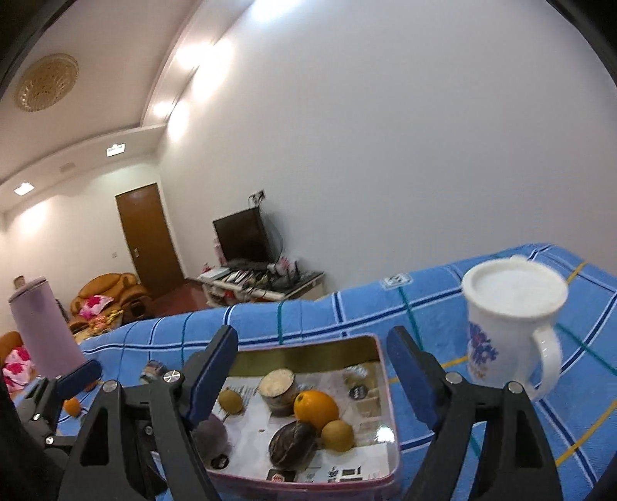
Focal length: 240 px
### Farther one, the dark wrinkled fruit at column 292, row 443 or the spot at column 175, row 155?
The spot at column 175, row 155

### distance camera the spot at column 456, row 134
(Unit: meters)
0.76 m

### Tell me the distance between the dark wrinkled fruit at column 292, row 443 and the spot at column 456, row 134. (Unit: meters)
1.13 m

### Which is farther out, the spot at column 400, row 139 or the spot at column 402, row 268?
The spot at column 402, row 268

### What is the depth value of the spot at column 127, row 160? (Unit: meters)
3.17 m

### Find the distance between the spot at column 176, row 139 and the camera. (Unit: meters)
2.64 m

